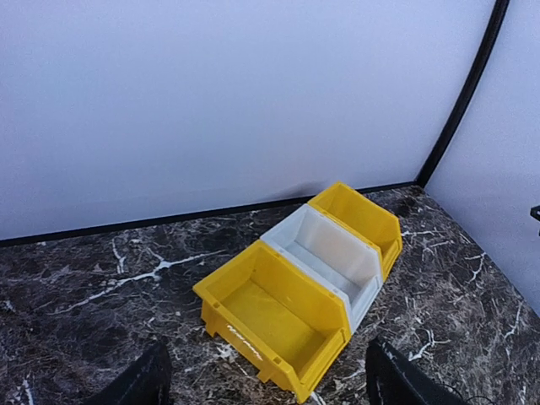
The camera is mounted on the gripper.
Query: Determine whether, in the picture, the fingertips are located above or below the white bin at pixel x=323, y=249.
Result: below
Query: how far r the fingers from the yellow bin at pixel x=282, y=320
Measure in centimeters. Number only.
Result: 31
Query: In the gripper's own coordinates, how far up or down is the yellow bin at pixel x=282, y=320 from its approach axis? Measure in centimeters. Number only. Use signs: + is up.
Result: -22
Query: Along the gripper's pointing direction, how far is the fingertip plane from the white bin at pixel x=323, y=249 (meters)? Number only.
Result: 0.34
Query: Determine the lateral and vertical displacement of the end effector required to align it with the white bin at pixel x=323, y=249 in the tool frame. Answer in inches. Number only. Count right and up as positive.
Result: [4, -7]
